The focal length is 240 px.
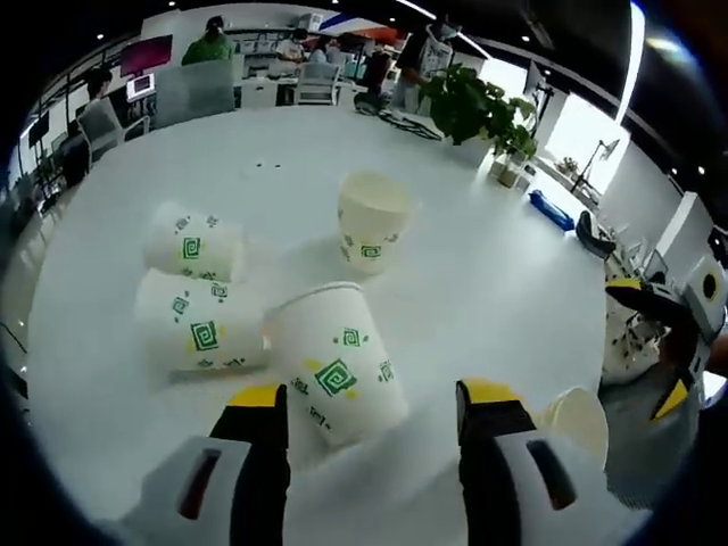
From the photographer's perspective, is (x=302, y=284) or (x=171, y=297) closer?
(x=171, y=297)

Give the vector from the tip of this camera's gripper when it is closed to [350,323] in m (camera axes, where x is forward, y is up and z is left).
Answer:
(0.003, 0.023, 0.008)

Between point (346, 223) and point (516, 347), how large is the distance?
22.0 cm

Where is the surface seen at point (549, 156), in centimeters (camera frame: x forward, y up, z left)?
(367.0, 251.0, -391.2)

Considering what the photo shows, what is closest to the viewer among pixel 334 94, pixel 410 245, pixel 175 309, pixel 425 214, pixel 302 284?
pixel 175 309

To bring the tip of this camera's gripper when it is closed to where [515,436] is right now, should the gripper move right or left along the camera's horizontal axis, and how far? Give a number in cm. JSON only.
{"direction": "right", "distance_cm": 4.9}

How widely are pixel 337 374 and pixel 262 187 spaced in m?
0.298

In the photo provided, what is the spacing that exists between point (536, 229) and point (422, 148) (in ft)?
1.265

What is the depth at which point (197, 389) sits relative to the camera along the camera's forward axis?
5.01 inches

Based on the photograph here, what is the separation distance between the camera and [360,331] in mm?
128

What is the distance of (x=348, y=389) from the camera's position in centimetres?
11.0

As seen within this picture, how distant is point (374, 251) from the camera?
21.2 centimetres

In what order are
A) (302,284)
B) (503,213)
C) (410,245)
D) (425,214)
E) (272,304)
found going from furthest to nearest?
(503,213), (425,214), (410,245), (302,284), (272,304)

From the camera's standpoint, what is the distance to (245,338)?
0.122 meters

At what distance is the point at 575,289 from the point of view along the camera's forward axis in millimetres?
335

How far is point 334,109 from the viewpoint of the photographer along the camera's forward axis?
80.1cm

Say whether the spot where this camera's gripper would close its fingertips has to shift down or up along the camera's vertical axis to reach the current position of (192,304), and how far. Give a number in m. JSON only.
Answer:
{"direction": "up", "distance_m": 0.032}

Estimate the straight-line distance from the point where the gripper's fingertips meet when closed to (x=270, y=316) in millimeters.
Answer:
60

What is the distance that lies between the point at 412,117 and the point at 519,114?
692mm

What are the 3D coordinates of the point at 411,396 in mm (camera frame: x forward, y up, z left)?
(167, -97, -32)

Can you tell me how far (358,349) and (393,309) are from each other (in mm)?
103

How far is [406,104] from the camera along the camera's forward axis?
1.194 m

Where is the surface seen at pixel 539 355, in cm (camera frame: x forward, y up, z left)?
(21.7, -9.8, -19.9)

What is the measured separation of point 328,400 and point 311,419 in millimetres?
52

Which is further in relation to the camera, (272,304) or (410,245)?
(410,245)

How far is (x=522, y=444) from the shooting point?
0.047 metres
